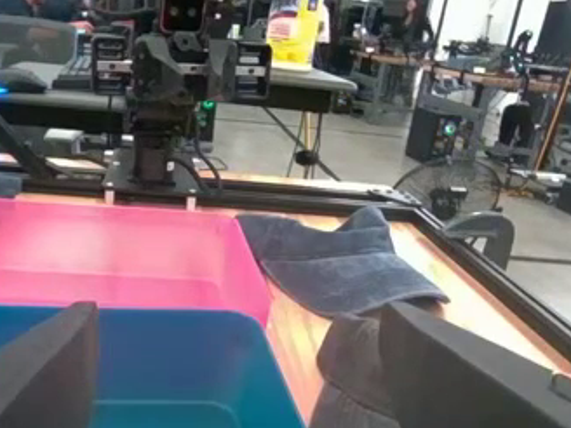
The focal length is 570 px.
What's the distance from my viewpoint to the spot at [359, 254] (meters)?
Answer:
~0.58 m
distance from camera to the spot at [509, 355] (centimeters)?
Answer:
~9 cm
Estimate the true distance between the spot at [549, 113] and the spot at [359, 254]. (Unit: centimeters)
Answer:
~387 cm
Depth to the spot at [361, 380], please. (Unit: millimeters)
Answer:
~376 mm
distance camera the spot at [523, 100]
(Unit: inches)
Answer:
~159 in
